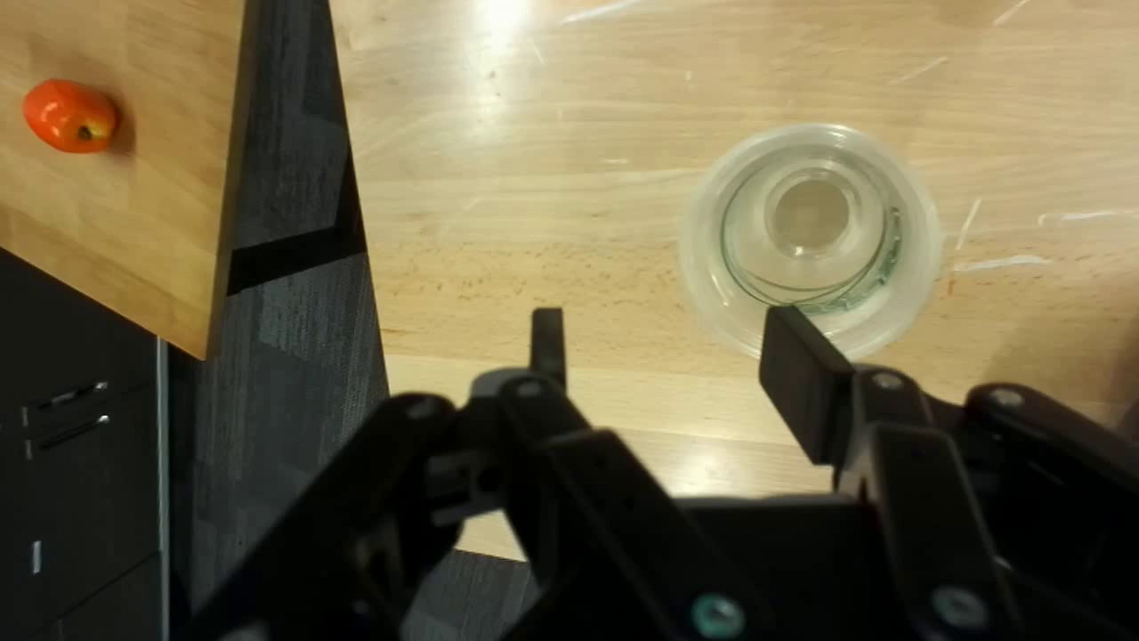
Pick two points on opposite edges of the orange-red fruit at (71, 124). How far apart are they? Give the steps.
True size ≈ 7.6 cm
Edges: (64, 152), (83, 84)
Size in pixels = √((83 − 64)² + (152 − 84)²) = 71 px
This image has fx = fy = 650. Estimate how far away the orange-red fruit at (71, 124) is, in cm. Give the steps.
Distance from the camera = focal length × true size / size in pixels = 650 × 7.6 / 71 = 69.6 cm
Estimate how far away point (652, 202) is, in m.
0.39
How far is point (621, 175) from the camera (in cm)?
39.7
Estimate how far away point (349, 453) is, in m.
0.10
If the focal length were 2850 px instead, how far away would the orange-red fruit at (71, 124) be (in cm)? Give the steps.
Distance from the camera = focal length × true size / size in pixels = 2850 × 7.6 / 71 = 305.1 cm
